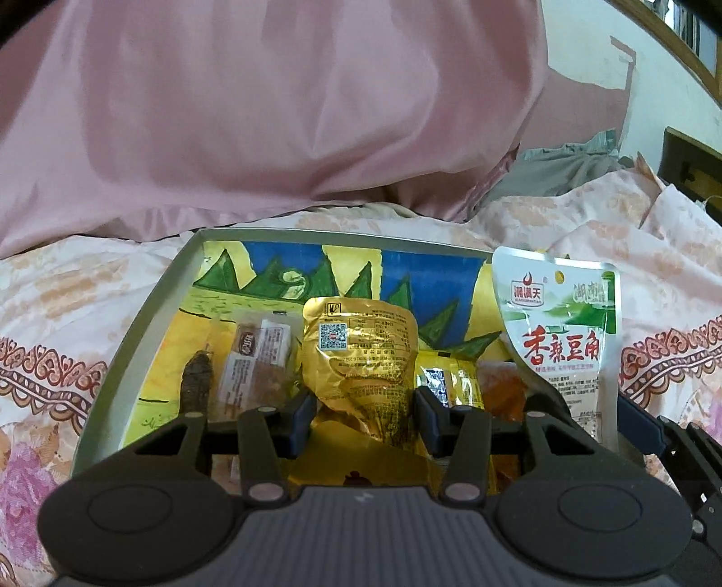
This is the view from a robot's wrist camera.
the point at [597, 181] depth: 41 centimeters.
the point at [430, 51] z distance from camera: 31 centimeters.
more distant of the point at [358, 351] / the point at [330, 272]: The point at [330, 272].
